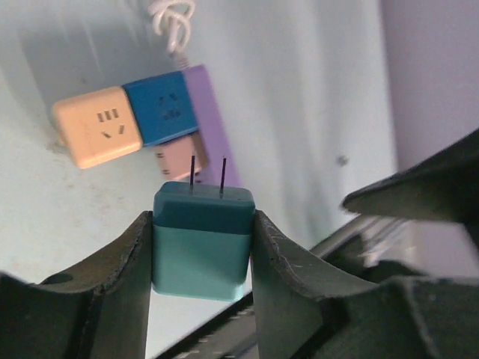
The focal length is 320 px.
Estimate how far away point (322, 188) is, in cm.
53.2
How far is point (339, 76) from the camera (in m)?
0.533
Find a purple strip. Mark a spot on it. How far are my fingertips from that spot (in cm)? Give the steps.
Where the fingertips would meet: pixel (204, 218), depth ≈ 14.9 cm
Purple strip: pixel (194, 74), depth ≈ 31.9 cm
Ahead = object depth - fingertip depth = 31.9 - 14.9 = 17.0 cm
Right of the fingertips ≈ -1.2 cm
Down from the fingertips ≈ -12.3 cm
Straight-line distance = √(ahead² + right² + down²) = √(17.0² + (-1.2)² + (-12.3)²) = 21.0 cm
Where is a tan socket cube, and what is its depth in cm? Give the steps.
Location: (100, 134)
Edge pixels: (62, 138), (133, 113)
Size in the image = √((133 - 62)² + (138 - 113)²) = 75 px
Real size ≈ 6.0 cm
Depth = focal length · real size / size in the image = 320 · 6.0 / 75 = 25.6 cm
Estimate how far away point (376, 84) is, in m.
0.598
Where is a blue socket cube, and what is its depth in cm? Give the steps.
Location: (157, 93)
Edge pixels: (152, 77), (172, 139)
Size in the image = √((172 - 152)² + (139 - 77)²) = 65 px
Real size ≈ 5.9 cm
Depth = focal length · real size / size in the image = 320 · 5.9 / 65 = 29.0 cm
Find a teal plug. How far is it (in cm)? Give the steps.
Location: (203, 213)
Edge pixels: (193, 296), (207, 184)
Size in the image = √((207 - 193)² + (296 - 184)²) = 113 px
Real size ≈ 4.8 cm
Depth = focal length · real size / size in the image = 320 · 4.8 / 113 = 13.6 cm
